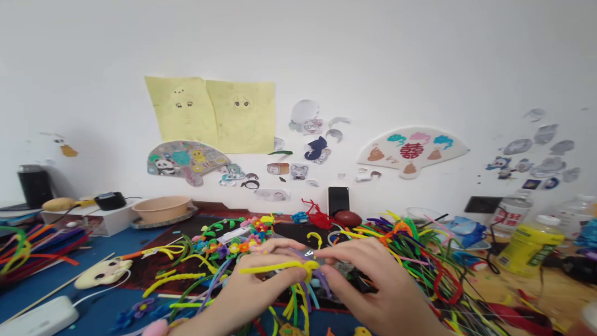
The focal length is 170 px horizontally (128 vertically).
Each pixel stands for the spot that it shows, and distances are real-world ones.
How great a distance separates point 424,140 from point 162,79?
2.849 ft

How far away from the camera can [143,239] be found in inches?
18.62

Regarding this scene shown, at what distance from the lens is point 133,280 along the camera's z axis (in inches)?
13.12

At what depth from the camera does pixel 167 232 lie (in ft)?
1.596

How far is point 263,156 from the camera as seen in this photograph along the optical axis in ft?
2.034

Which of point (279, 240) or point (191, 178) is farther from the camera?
point (191, 178)

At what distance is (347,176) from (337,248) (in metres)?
0.487

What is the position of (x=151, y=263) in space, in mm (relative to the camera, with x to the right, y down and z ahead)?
(-353, 305, 376)

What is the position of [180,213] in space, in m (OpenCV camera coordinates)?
(-0.425, 0.215, 0.585)

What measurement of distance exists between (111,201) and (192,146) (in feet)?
1.149

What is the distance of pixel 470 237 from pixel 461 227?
4.0 centimetres

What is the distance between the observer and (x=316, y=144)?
0.602 m

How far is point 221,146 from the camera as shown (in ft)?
1.974

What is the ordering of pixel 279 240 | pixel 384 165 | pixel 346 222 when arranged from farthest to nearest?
pixel 384 165 > pixel 346 222 > pixel 279 240

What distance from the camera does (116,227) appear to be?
0.503m

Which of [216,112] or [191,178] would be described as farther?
[191,178]

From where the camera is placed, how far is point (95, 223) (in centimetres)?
53.1

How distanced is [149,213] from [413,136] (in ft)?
3.062

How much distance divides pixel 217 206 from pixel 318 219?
1.381 ft

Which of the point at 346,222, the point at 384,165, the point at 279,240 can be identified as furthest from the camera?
the point at 384,165

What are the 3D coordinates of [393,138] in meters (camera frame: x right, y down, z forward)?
(0.303, -0.122, 0.596)

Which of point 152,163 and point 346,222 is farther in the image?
point 152,163

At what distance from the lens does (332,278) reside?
16.4 centimetres
